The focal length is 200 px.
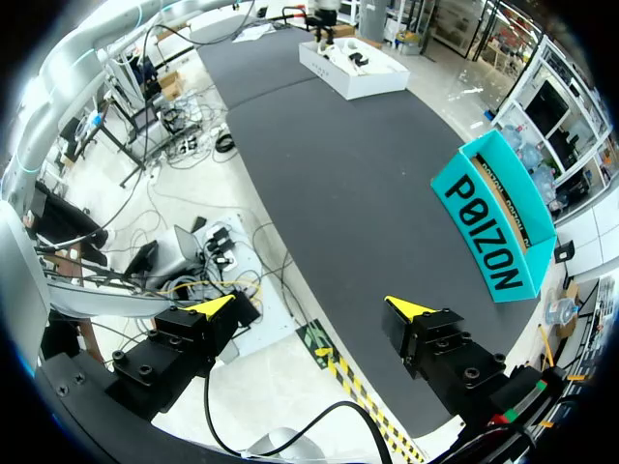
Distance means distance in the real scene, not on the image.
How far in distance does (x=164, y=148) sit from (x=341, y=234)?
2.006m

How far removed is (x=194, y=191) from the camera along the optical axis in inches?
53.92

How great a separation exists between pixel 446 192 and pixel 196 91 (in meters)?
2.705

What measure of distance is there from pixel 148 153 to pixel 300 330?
6.706 ft

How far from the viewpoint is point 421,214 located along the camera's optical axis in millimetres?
457

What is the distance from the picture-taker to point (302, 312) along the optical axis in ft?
3.621

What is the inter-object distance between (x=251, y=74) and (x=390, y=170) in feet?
2.329

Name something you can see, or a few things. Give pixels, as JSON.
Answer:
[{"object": "teal box", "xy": [493, 233]}]

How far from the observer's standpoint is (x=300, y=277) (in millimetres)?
1164

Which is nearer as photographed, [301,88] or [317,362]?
[301,88]

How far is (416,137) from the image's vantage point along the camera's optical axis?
53.6cm

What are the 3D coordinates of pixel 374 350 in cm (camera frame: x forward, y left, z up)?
(36.6, -13.6, -26.2)

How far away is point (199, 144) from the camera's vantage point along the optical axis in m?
1.515

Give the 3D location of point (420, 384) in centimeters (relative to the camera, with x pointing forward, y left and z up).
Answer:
(32.6, -25.9, -37.2)

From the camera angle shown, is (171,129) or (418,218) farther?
(171,129)

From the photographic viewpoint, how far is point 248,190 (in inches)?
53.06

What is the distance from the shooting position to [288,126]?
0.553m

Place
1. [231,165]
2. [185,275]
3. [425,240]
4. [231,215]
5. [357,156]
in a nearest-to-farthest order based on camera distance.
1. [425,240]
2. [357,156]
3. [185,275]
4. [231,215]
5. [231,165]
